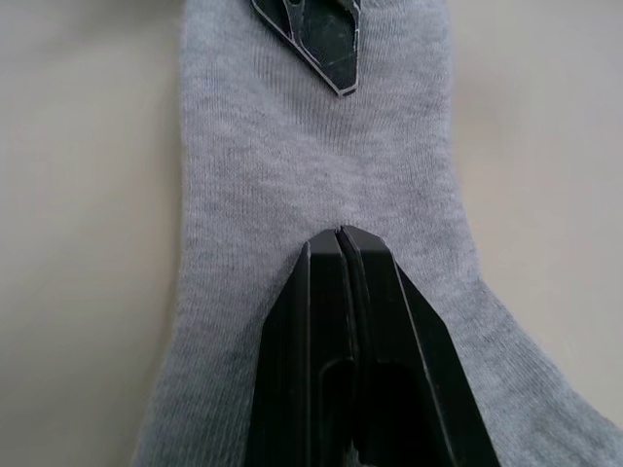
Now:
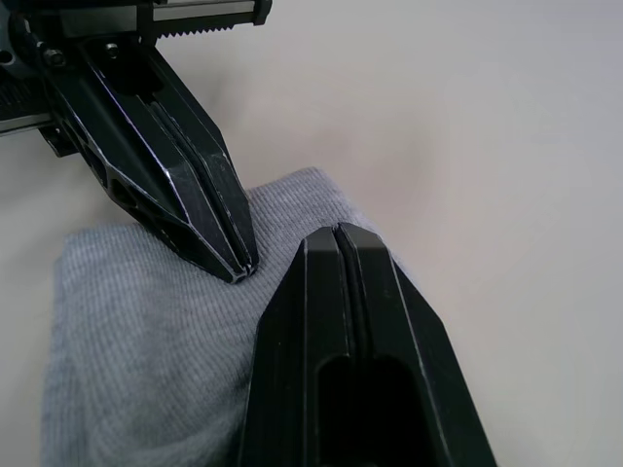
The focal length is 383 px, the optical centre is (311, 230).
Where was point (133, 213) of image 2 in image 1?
moved
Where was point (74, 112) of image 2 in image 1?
moved
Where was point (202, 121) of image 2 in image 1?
moved
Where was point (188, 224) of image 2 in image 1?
moved
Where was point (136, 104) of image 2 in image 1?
moved
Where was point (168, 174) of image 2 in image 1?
moved
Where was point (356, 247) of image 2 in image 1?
on the gripper
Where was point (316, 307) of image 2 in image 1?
on the gripper
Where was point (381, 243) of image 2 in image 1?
on the gripper
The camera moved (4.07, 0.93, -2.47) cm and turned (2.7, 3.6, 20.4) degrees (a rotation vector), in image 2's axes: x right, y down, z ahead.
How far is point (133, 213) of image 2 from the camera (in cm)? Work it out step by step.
In image 1: it moved, so can't triangulate
Depth ≈ 10.3 cm
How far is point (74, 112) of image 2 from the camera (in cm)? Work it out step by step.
In image 1: it moved, so can't triangulate
Depth ≈ 9.8 cm
